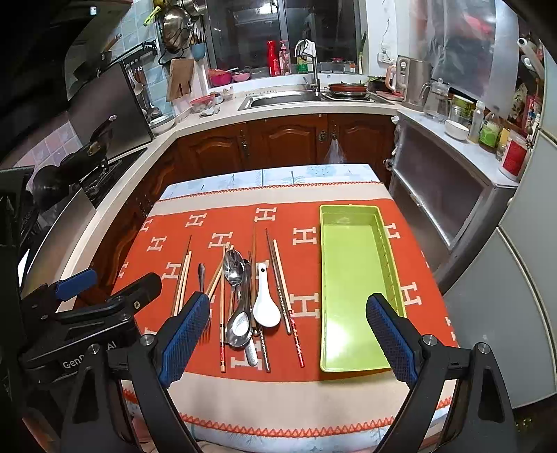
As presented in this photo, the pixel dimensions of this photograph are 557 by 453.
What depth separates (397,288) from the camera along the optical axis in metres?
0.28

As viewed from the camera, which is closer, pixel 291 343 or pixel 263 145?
pixel 291 343

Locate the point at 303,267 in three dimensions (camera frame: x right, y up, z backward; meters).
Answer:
(0.027, -0.049, -0.378)

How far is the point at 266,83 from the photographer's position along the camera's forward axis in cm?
114.5

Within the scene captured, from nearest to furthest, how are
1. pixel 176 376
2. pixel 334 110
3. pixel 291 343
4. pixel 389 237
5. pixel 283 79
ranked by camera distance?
pixel 176 376
pixel 291 343
pixel 389 237
pixel 334 110
pixel 283 79

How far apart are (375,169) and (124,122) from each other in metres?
1.31

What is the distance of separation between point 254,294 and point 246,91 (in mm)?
1384

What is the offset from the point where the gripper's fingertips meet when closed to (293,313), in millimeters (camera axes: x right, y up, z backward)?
(7, -78, -190)

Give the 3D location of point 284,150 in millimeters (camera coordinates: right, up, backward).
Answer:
(-14, 433, -970)

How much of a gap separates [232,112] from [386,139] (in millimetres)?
780

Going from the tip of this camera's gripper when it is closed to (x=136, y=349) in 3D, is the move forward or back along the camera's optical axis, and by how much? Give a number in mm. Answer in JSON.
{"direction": "back", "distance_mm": 66}

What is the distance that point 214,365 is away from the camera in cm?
26.7

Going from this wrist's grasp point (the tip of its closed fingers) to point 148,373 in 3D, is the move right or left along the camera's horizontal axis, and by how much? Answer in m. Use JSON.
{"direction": "left", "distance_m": 0.052}

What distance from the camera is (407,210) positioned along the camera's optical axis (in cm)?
96.1

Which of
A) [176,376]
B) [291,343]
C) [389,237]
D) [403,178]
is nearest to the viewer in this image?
[176,376]

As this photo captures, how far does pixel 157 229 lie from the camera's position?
0.48 m

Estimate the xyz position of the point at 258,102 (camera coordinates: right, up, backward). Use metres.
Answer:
(-0.162, 0.760, -1.004)

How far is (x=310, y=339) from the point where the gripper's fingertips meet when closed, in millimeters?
197

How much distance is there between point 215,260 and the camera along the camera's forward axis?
1.326 feet

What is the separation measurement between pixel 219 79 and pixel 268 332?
1496 millimetres

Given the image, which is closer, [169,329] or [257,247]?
[169,329]

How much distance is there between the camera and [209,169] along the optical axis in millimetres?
999

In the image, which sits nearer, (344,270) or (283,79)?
(344,270)

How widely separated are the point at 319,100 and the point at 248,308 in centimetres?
103.8

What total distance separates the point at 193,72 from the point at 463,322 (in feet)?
6.04

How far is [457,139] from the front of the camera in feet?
1.79

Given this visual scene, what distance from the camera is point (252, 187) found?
0.56 metres
